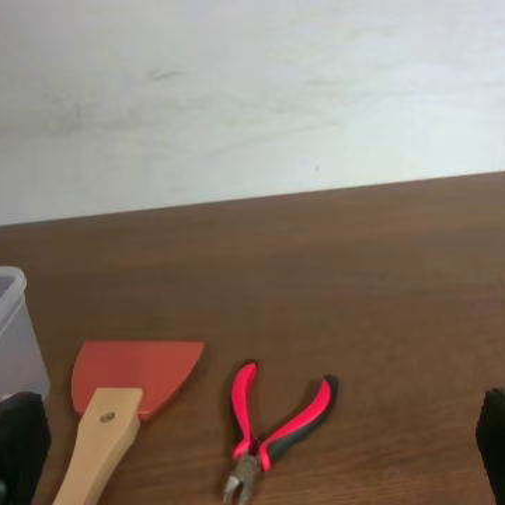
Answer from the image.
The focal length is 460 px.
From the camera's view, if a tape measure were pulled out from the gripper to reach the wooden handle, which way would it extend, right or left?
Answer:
left
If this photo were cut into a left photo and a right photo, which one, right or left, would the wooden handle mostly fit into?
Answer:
left
